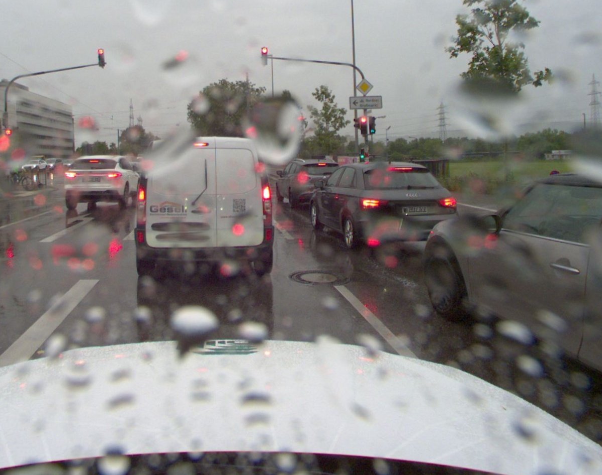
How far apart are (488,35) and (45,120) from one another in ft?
49.5

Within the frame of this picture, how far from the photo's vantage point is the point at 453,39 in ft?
57.8

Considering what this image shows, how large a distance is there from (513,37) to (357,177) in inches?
507

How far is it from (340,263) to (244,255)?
2.24 meters

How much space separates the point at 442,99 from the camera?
74.9 ft

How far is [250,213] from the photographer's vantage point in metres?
5.89

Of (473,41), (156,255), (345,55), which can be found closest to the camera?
(156,255)

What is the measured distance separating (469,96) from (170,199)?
15761 mm

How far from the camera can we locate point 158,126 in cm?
557

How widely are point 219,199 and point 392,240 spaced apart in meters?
3.01

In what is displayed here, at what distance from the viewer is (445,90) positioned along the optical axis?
22.7 m

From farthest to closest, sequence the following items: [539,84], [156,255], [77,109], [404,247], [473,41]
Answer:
[473,41], [539,84], [77,109], [404,247], [156,255]

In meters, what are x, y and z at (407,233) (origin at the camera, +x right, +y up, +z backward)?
(1.50, 0.10, -7.73)

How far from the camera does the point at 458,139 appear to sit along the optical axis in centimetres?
2302

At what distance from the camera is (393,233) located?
7.72m

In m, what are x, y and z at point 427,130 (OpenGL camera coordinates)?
(5.62, 4.90, -23.32)

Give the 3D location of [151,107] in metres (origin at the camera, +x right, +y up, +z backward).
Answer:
(-1.79, 1.51, -5.48)

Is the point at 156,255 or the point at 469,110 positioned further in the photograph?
the point at 469,110

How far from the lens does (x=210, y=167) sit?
5.77m

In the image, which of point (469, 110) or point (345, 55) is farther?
point (345, 55)

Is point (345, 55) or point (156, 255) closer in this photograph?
point (156, 255)

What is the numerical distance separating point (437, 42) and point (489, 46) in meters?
4.91

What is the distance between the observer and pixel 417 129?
2330 centimetres
